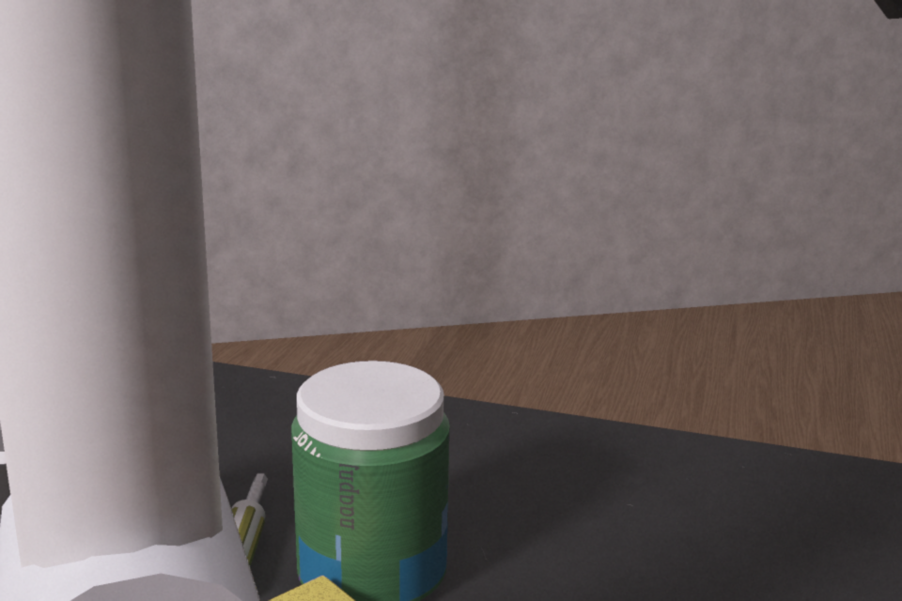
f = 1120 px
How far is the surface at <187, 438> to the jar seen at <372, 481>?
24.8 centimeters.
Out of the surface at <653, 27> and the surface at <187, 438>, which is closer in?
The surface at <187, 438>.
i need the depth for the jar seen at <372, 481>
54.5 centimeters.
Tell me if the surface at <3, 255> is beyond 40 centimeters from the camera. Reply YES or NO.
NO.
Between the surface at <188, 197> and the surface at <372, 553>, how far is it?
31.7 centimeters.
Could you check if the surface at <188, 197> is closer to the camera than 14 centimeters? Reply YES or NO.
NO.
